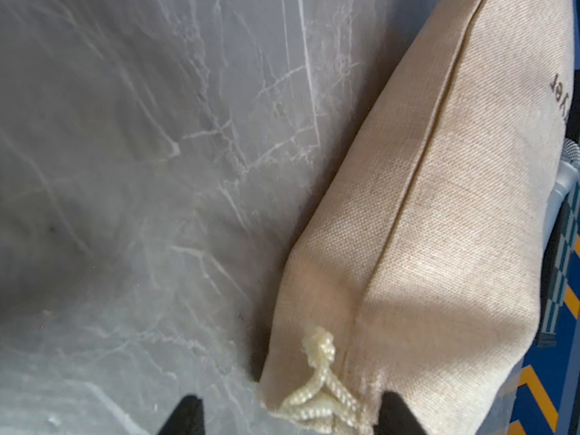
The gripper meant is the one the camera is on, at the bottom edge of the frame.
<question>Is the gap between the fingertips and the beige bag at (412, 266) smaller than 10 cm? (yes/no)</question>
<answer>Yes</answer>
